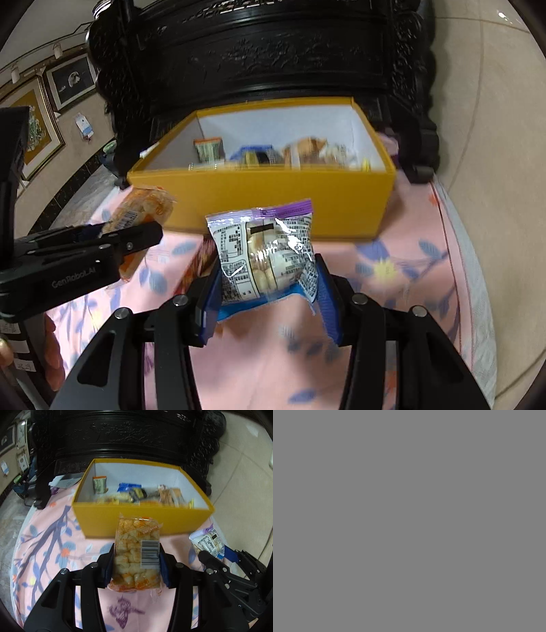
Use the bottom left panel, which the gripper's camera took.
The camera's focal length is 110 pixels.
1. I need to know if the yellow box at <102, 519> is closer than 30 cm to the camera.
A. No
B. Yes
B
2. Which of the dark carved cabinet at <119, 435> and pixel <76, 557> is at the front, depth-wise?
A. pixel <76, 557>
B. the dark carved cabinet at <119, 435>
A
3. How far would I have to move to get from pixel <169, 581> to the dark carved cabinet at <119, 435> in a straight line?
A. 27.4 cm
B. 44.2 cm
B
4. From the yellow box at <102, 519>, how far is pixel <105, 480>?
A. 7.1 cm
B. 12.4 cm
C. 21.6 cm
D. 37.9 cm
C
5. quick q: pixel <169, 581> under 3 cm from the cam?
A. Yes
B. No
B
